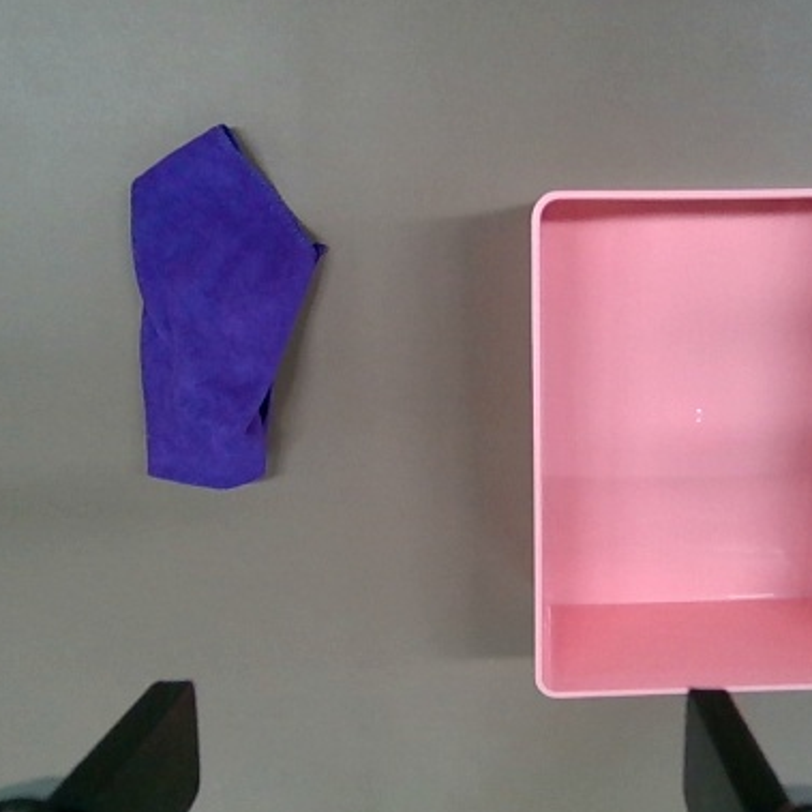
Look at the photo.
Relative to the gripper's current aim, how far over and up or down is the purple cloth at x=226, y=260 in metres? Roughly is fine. left 0.17, up 0.11
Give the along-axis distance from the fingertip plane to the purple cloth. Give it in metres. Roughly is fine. 0.39
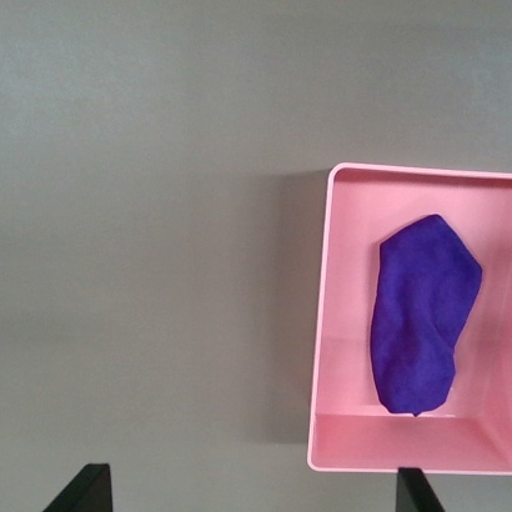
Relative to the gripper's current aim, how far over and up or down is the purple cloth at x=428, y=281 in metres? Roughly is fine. right 0.17, up 0.04
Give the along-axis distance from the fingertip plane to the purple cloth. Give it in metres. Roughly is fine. 0.38
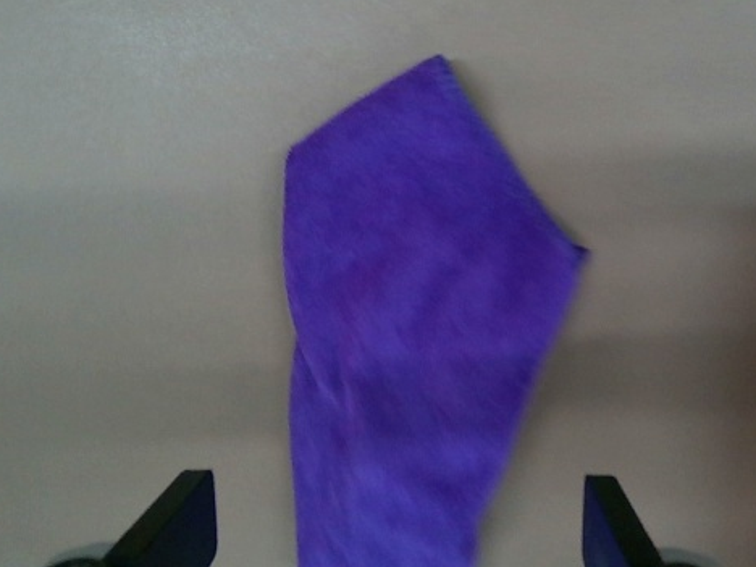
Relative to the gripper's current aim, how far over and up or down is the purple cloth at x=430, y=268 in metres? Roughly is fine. right 0.01, up 0.05
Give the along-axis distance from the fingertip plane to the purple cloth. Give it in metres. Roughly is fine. 0.09
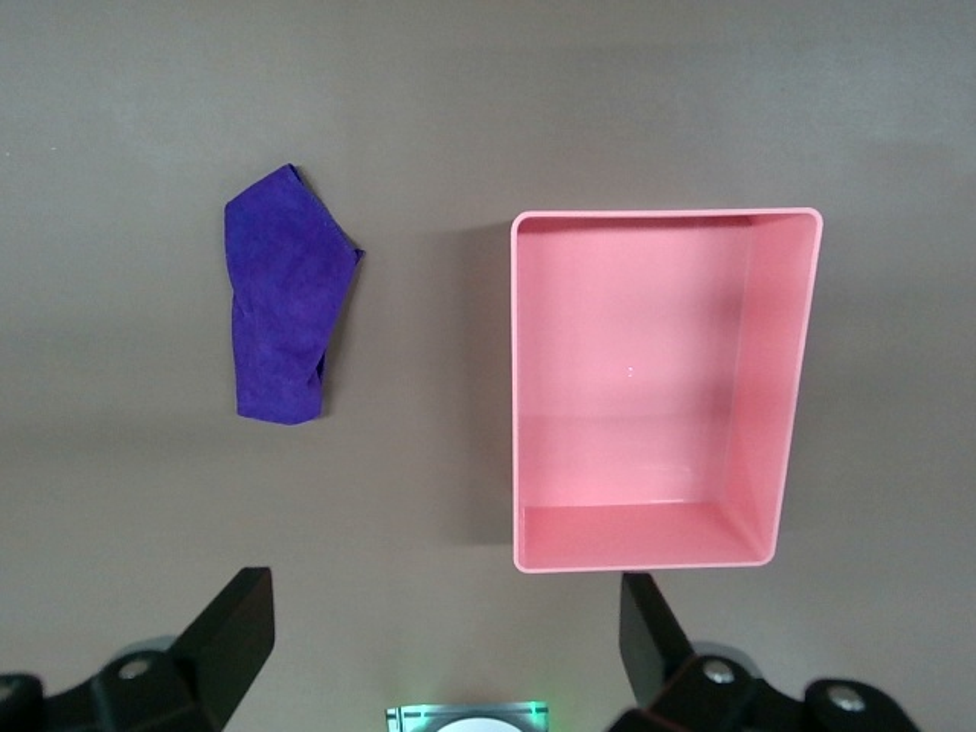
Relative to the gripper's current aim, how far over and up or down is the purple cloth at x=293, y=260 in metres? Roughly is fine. left 0.17, up 0.11
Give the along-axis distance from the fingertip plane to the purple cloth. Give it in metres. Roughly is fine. 0.39
